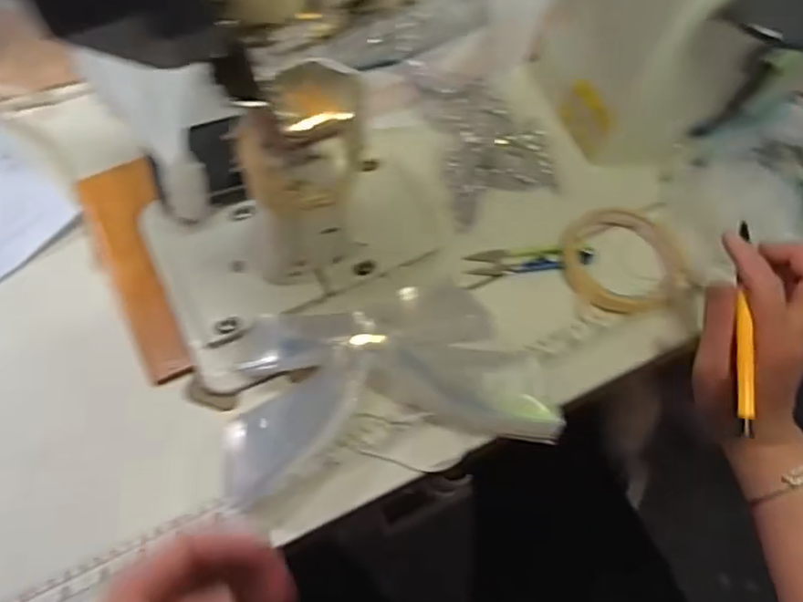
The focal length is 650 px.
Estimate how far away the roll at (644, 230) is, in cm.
53.1
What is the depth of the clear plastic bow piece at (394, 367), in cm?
47.2
